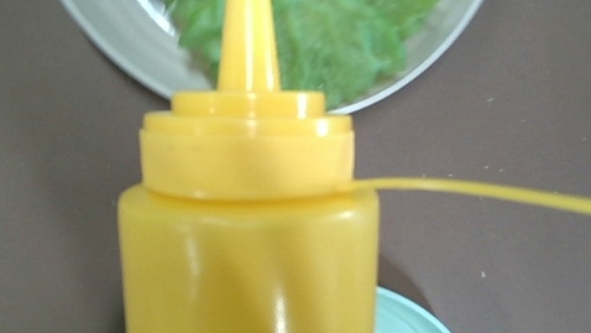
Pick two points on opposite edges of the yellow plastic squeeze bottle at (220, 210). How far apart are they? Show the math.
Real span: about 4.8 cm
Opposite edges: (119, 210), (377, 210)
Apparent span = 377 - 119 = 258 px
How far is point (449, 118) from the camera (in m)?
0.248
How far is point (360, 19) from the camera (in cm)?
19.5
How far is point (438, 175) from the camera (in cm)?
25.4
